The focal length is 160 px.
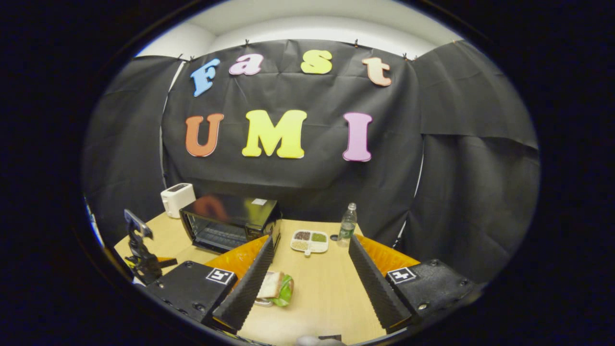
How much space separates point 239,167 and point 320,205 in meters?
0.52

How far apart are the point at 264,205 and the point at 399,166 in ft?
2.54

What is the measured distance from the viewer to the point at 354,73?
70.0 cm

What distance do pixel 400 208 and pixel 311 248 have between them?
2.170 feet

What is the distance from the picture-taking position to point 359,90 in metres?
0.72

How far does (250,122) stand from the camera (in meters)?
0.77

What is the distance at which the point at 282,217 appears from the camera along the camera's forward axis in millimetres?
866

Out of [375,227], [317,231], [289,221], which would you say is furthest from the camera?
[375,227]

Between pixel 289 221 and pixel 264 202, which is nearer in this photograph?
pixel 264 202

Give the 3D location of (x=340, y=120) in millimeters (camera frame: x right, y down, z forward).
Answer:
(170, -335, 767)

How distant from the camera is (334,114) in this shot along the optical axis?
29.98 inches

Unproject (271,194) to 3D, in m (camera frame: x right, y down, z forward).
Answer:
(-0.210, 0.120, 0.842)

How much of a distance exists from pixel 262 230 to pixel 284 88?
31.92 inches

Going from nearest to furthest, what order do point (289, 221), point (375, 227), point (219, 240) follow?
point (219, 240)
point (289, 221)
point (375, 227)

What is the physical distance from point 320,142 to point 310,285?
72.6 cm

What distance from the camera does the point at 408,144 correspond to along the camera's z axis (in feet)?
2.51

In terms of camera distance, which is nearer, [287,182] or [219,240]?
[219,240]

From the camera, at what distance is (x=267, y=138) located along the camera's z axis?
2.607 ft

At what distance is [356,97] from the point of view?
0.73m

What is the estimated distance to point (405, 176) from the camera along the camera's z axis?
796 mm

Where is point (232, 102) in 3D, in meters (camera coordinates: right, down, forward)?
(-0.456, -0.497, 0.738)

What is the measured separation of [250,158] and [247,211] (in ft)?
1.38
